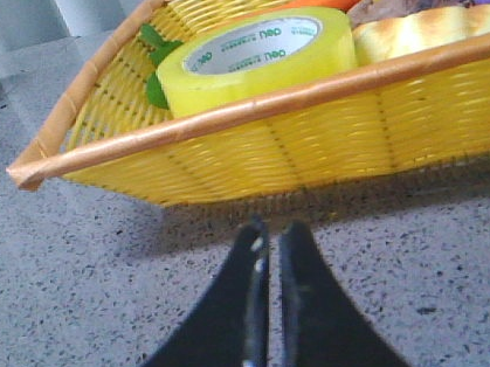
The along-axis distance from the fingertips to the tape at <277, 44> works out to 24.8 cm.
